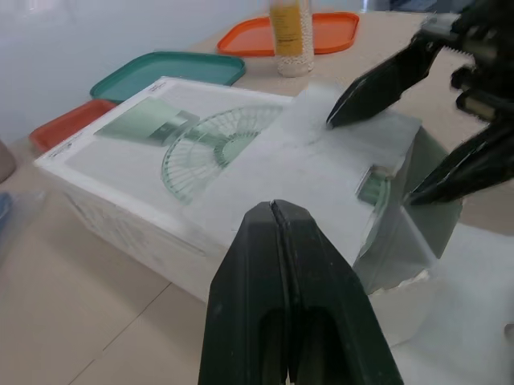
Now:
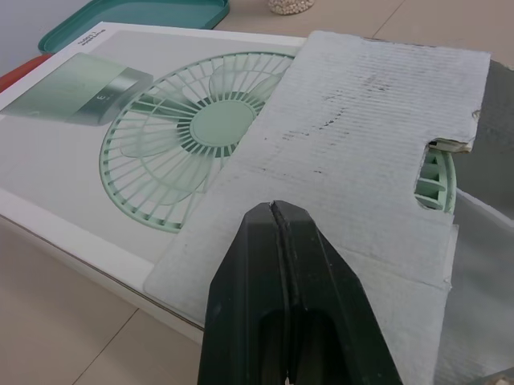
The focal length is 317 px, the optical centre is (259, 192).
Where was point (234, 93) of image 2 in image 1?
[253, 132]
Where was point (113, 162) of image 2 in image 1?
[171, 169]
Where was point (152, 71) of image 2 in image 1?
[198, 114]
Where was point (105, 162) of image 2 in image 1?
[166, 168]
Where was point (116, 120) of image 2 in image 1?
[173, 144]
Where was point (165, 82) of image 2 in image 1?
[207, 121]
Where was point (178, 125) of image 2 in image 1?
[215, 149]
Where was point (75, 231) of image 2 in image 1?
[146, 206]
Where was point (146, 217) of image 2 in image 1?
[190, 200]
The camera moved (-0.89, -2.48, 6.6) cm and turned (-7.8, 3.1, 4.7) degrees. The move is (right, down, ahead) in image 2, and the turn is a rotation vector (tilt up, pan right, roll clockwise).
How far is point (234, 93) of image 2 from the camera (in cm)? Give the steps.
In image 1: (253, 132)
Lens distortion: small
With the camera's turn undone = (253, 132) rotated by (7.8, -3.1, -4.7) degrees = (228, 87)
Disparity in x = 228 − 234 = -6 px, too small to triangulate
Depth ≈ 14.4 cm
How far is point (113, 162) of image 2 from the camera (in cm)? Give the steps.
In image 1: (171, 169)
Lens distortion: small
With the camera's turn undone = (171, 169) rotated by (7.8, -3.1, -4.7) degrees = (147, 133)
Disparity in x = 147 − 113 = 34 px
Pixels from centre = 147 − 259 = -112 px
Depth = (focal length × move right − pixels from centre × move ahead) ÷ disparity = (317 × (-0.89) − (-112) × 6.6) ÷ 34 = (-282.13 − (-739.2)) ÷ 34 = 457.07 ÷ 34 = 13.4 cm
